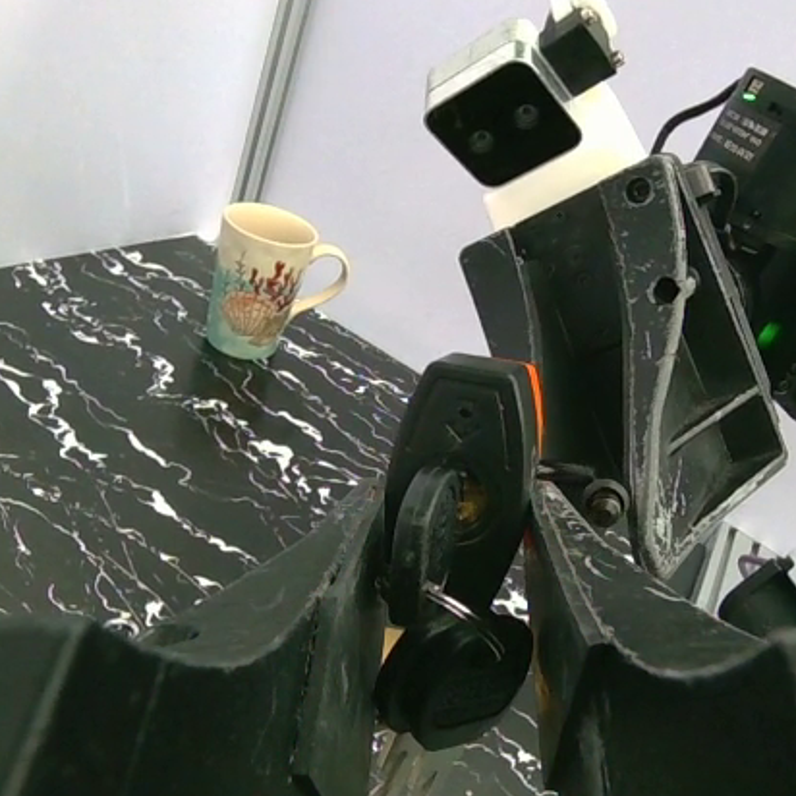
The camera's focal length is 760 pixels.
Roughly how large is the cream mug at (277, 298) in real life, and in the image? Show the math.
Physical span ≈ 14.2 cm
Edges: (271, 352), (288, 214)
Span in the image = √((288 − 271)² + (352 − 214)²) = 139 px
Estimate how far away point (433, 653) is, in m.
0.114
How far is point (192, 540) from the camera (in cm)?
55.4
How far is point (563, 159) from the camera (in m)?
0.257
